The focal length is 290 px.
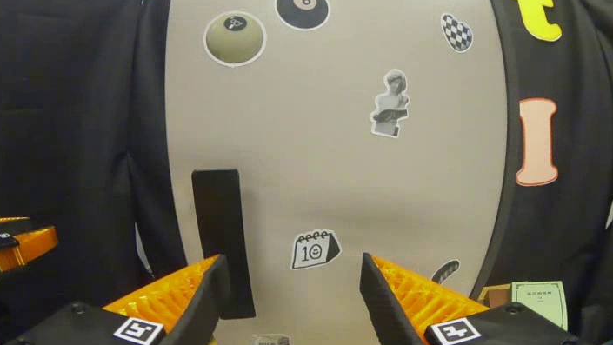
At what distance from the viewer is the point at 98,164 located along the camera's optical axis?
2.414ft

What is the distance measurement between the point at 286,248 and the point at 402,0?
301mm

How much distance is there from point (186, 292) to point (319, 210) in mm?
153

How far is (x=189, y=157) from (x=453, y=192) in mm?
270

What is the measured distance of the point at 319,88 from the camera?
0.221 m

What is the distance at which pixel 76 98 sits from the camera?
642mm

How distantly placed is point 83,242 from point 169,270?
0.335m

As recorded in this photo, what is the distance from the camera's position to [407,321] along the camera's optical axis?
0.284ft

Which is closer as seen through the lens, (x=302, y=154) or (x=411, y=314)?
(x=411, y=314)

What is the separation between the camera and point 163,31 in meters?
0.711

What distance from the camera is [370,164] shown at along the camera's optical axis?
24.7 cm

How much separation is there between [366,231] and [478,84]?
0.224 meters

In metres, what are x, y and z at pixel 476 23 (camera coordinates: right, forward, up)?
(0.210, 0.244, 0.196)

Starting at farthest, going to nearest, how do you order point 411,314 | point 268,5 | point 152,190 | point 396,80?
point 152,190, point 396,80, point 268,5, point 411,314

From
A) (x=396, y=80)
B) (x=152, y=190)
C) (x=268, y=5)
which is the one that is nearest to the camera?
(x=268, y=5)

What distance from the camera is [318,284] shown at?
0.867ft

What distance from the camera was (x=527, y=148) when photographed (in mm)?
652

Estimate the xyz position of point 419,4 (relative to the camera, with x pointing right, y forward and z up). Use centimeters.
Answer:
(12.3, 22.5, 19.6)

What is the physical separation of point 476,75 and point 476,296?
0.378 metres

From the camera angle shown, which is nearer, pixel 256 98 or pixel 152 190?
pixel 256 98

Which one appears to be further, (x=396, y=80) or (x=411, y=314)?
(x=396, y=80)

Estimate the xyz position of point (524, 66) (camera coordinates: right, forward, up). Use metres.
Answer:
(0.700, 0.615, 0.351)

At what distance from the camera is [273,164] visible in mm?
226
